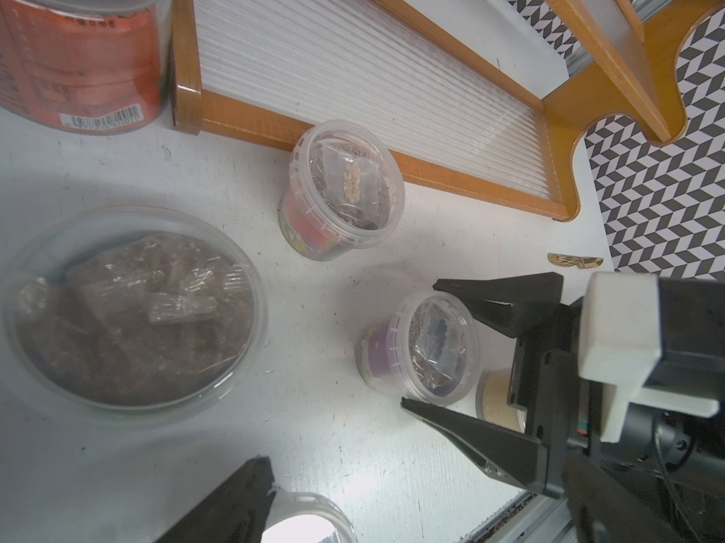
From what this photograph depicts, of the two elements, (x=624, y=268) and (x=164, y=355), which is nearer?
(x=164, y=355)

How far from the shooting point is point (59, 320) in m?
0.12

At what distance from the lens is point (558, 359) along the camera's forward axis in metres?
0.15

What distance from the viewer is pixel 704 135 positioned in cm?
49.7

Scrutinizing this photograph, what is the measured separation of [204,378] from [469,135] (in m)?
0.38

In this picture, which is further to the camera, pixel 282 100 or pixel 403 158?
pixel 403 158

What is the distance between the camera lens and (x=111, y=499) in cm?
15.1

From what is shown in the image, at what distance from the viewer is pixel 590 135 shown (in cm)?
66.1

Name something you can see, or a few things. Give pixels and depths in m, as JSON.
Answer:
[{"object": "seed container", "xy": [420, 347], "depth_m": 0.182}]

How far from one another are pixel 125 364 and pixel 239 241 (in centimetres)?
10.2

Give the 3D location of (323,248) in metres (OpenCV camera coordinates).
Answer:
(-0.024, -0.013, 0.209)

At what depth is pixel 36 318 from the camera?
115 millimetres

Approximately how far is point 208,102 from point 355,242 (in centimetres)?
11.7

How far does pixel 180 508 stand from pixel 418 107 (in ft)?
1.23

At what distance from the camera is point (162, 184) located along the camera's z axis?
0.20 meters

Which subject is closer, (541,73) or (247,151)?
(247,151)

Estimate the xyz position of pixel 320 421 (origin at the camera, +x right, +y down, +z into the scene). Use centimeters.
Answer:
(-2.7, 9.6, 20.6)

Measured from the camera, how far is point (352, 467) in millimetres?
209
